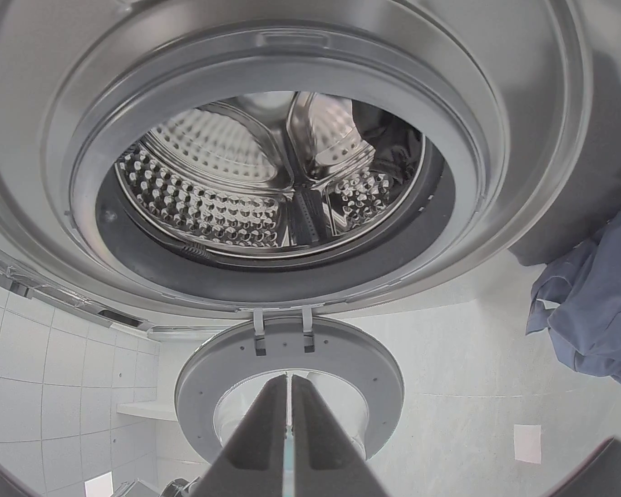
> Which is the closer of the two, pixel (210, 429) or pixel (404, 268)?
pixel (404, 268)
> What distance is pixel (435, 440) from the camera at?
approx. 57.6 cm
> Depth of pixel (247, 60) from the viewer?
approx. 6.0 cm
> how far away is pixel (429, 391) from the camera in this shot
approx. 66.0 cm
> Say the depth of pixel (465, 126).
approx. 9.2 cm
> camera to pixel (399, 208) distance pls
approx. 27.1 cm
